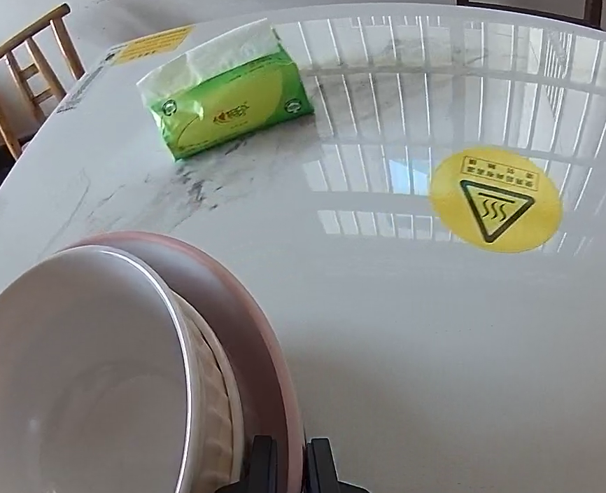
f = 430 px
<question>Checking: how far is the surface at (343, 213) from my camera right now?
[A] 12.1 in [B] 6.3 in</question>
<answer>[A] 12.1 in</answer>
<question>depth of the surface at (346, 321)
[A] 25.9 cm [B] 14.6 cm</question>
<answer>[A] 25.9 cm</answer>
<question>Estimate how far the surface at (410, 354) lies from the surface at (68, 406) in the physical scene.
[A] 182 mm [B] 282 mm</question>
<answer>[A] 182 mm</answer>
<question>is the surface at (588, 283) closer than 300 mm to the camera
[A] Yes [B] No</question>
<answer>[A] Yes</answer>
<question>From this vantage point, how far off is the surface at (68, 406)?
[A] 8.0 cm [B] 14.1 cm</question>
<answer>[B] 14.1 cm</answer>
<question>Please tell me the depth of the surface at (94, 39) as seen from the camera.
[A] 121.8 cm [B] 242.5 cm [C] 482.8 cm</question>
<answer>[A] 121.8 cm</answer>
